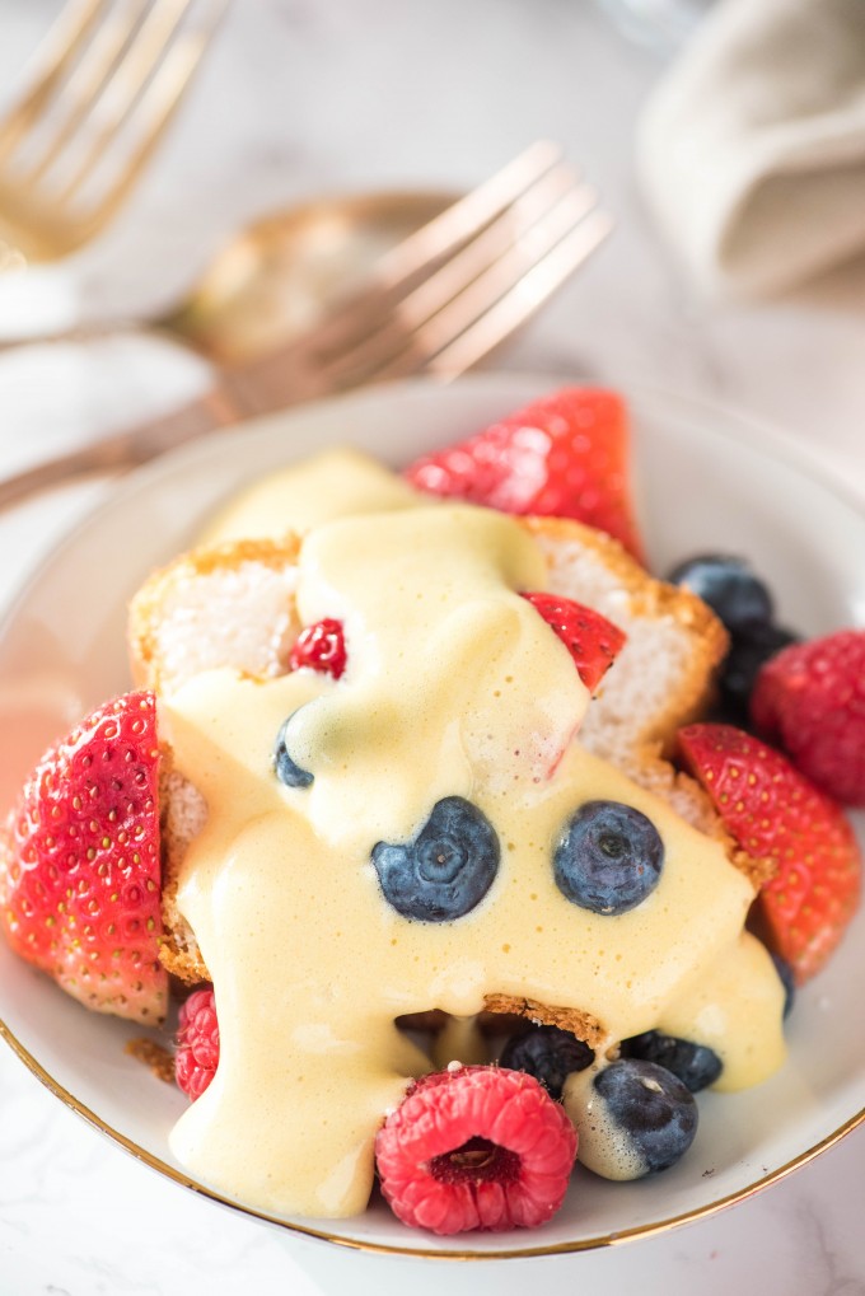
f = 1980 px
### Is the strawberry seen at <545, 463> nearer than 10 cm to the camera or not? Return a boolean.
False

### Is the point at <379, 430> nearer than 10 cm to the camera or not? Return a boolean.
False

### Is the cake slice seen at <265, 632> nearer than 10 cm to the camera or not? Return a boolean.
False

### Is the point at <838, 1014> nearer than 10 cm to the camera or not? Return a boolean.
False

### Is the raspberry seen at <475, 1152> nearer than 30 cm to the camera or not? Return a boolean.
True

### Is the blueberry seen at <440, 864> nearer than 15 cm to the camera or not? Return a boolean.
False

